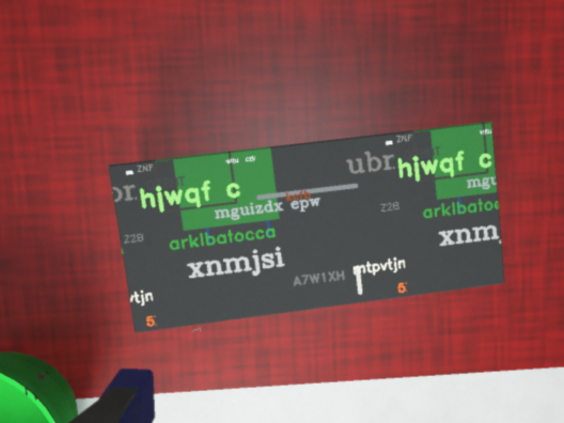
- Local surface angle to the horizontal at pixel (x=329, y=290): 0 deg
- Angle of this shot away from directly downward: 6 deg
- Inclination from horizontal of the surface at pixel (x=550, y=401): 0 deg
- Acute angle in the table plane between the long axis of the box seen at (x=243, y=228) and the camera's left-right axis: 7 deg
